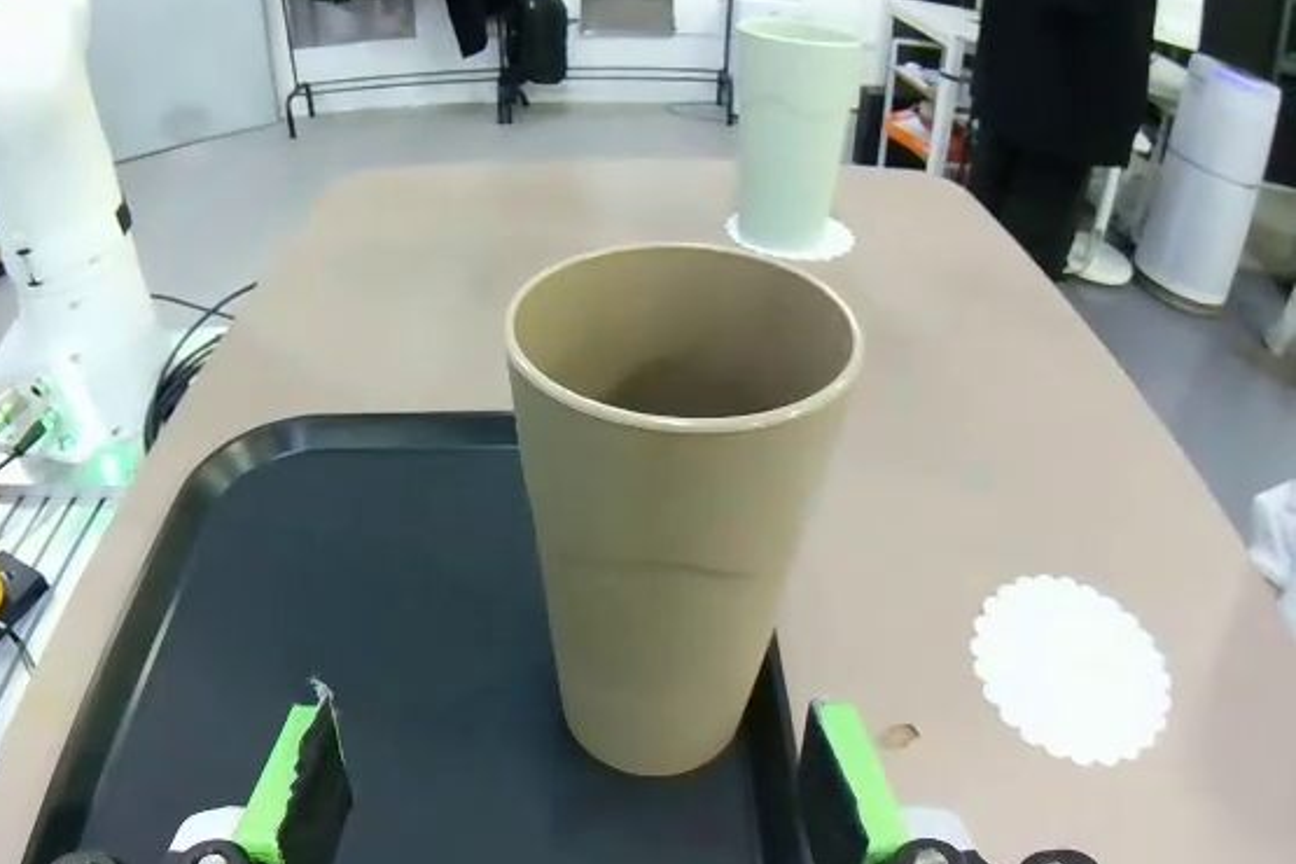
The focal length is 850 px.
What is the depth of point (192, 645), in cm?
32.4
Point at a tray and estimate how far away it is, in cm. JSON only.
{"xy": [349, 552], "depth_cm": 36.4}
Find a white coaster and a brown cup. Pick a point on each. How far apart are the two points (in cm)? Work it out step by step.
White coaster: at (1070, 669), depth ≈ 30.0 cm
Brown cup: at (680, 372), depth ≈ 24.8 cm
Gap in the image plane ≈ 20.7 cm
Depth gap = 30.0 − 24.8 = 5.2 cm
Straight-line distance = √(gap in the image plane² + depth gap²) = √(20.7² + 5.2²) = 21.3 cm
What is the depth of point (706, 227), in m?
0.609
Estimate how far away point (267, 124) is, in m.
3.715
